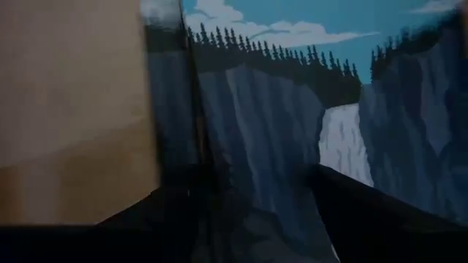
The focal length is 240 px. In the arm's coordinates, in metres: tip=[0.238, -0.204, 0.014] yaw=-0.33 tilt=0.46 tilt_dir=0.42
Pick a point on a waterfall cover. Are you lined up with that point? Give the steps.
Waterfall cover: at (293, 125)
Where the gripper would land: (255, 173)
Gap right in the image ≈ 0.018 m
Gap up in the image ≈ 0.023 m
Image right, in the arm's axes = (cos(yaw), sin(yaw)) = (cos(-0.33), sin(-0.33)) = (0.946, -0.324)
Image up, in the arm's axes = (-sin(yaw), cos(yaw)) = (0.324, 0.946)
Move = gap right × image right + gap up × image up = 0.018 × (0.946, -0.324) + 0.023 × (0.324, 0.946) = (0.024, 0.016) m
New position = tip + move = (0.238, -0.204) + (0.024, 0.016) = (0.262, -0.188) m
Distance to move = √(0.024² + 0.016²) = 0.029 m
Lined up (within 0.02 m)? 0.029 ≥ 0.02, so no
